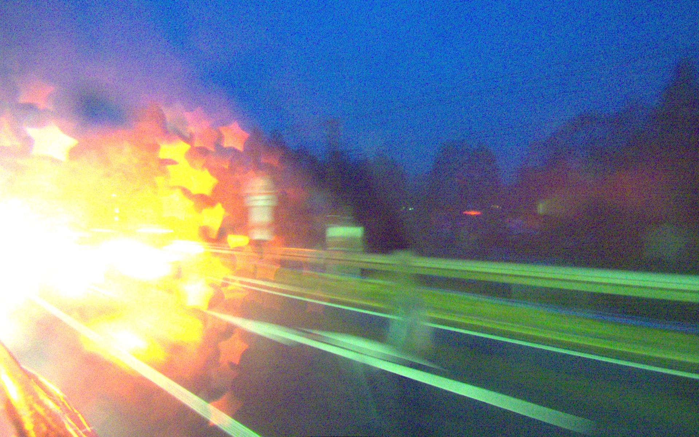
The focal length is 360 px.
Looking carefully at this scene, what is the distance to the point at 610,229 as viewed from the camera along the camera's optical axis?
37322 millimetres

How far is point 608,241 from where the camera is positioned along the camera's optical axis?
128 ft

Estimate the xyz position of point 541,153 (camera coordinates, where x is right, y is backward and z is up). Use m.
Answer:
(23.27, -42.76, 7.34)

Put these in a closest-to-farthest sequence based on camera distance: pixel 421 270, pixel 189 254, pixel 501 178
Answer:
pixel 421 270 < pixel 189 254 < pixel 501 178

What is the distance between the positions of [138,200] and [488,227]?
158ft

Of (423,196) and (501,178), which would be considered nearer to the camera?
(501,178)

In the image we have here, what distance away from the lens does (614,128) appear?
128 feet

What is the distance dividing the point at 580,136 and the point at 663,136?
6991mm

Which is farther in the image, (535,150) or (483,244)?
(535,150)

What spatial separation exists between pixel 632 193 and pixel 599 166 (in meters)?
4.06

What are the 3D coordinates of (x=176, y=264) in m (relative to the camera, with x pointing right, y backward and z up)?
(-3.38, -7.35, -0.93)

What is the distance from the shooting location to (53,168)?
74.8m

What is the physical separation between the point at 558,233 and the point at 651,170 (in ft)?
35.3

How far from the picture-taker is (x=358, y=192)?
25714 millimetres

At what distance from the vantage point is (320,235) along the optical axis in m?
30.2

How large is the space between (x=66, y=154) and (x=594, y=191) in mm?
92549

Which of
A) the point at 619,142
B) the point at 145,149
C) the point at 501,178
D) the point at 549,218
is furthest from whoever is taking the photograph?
the point at 145,149

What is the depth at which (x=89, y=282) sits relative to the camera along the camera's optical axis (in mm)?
8809

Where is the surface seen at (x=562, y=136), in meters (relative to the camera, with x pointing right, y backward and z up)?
(24.94, -41.51, 8.93)

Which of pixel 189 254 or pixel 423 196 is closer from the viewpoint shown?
pixel 189 254

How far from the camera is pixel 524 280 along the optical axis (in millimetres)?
5249

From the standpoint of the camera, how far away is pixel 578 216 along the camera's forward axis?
3619cm

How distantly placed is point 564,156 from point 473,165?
26293 millimetres
